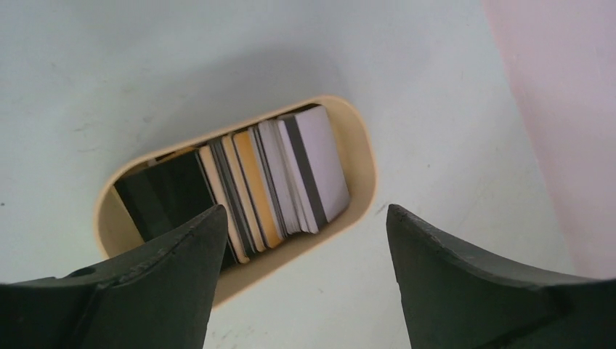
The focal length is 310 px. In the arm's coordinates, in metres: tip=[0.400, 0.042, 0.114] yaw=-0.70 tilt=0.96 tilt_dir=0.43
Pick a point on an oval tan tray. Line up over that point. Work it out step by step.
Oval tan tray: pixel (118, 238)
Going straight down, the gripper lands at: (248, 196)
Gap right in the picture ≈ -0.078 m
Gap up in the picture ≈ -0.020 m
Picture right, in the arm's axes = (cos(yaw), sin(yaw)) = (cos(-0.70), sin(-0.70)) = (0.765, -0.644)
Picture up, in the arm's axes = (-sin(yaw), cos(yaw)) = (0.644, 0.765)
Move = gap right × picture right + gap up × picture up = -0.078 × (0.765, -0.644) + (-0.020) × (0.644, 0.765) = (-0.073, 0.035) m
Goal = tip + move = (0.400, 0.042) + (-0.073, 0.035) = (0.327, 0.077) m
Length of the move = √((-0.073)² + 0.035²) = 0.081 m
Lined up before moving (within 0.02 m)? 0.081 ≥ 0.02, so no
